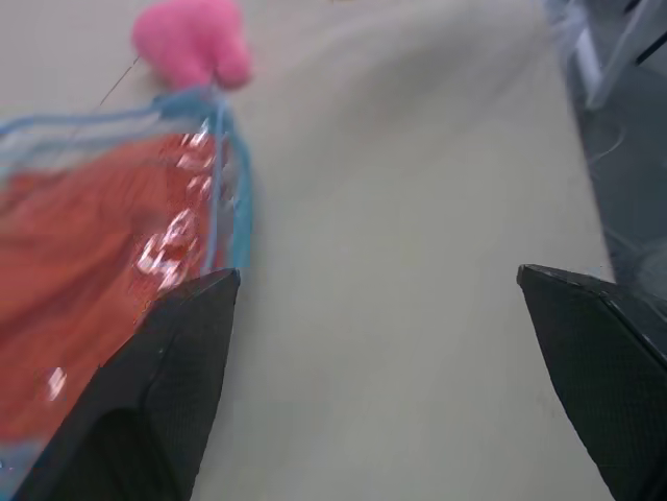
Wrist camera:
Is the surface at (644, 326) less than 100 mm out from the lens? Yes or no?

yes

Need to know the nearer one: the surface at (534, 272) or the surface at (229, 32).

The surface at (534, 272), it seems.

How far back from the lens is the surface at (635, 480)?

About 62 mm from the camera.

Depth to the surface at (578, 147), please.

Estimated at 333 mm.

